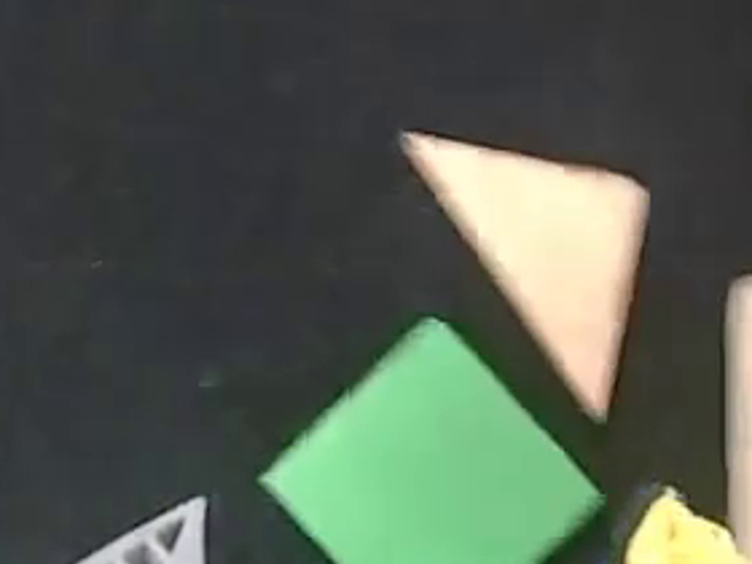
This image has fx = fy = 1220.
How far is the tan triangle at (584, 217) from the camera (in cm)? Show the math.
Real span ≈ 2.5 cm
Opposite edges: (496, 280), (634, 183)
Span in the image = √((634 − 496)² + (280 − 183)²) = 169 px
Depth = focal length × real span ÷ span in the image = 1220 × 2.5 ÷ 169 = 18.0 cm
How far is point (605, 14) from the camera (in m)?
0.182
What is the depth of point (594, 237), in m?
0.180
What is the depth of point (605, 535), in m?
0.180
